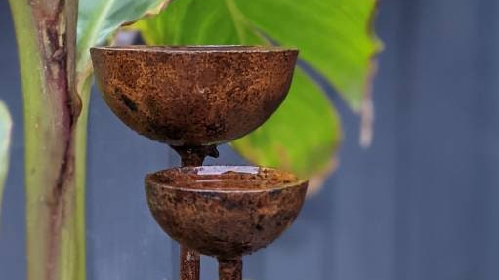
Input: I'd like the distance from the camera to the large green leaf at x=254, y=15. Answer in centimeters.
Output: 77.1 cm
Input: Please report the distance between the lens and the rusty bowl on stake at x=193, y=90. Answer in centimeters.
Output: 53.9 cm
